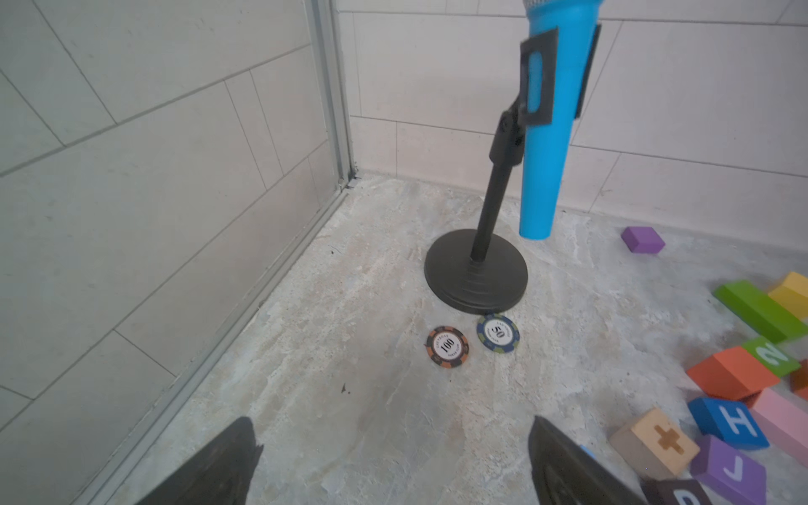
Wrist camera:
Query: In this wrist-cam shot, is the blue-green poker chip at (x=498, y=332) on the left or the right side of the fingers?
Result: Right, judging by the image.
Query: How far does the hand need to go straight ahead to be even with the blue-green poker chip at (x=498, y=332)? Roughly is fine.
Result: Still 15 cm.
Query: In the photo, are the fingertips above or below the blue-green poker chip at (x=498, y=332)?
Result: In the photo, the fingertips are below the blue-green poker chip at (x=498, y=332).
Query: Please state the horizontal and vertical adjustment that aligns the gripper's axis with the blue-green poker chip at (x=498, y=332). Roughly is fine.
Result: Move the gripper 10 cm to the right and 9 cm down.
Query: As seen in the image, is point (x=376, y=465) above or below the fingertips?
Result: Point (x=376, y=465) appears below the fingertips in the image.
